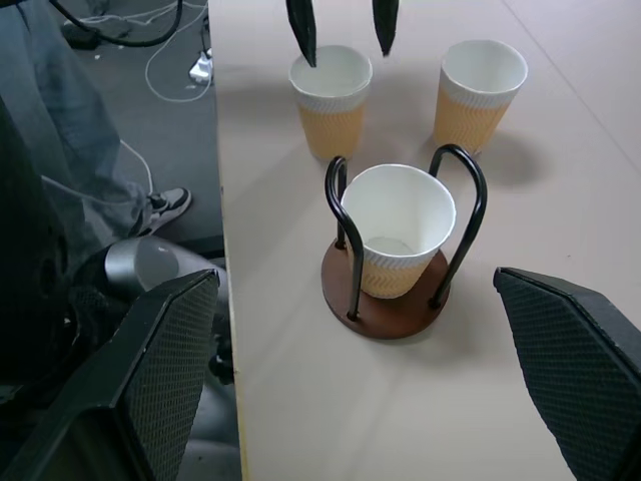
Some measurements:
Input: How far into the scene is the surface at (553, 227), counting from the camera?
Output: The camera is 348 mm from the surface at (553, 227).
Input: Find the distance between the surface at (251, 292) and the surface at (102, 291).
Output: Roughly 216 mm in a straight line.
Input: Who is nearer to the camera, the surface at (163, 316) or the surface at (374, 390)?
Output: Looks like the surface at (163, 316).
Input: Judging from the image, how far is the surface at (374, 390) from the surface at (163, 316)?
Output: I'd say 248 mm.
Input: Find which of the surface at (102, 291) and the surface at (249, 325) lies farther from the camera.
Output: The surface at (102, 291) is further.
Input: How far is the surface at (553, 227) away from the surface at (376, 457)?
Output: Looks like 247 mm.
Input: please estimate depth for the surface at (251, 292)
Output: I'd say 333 mm.
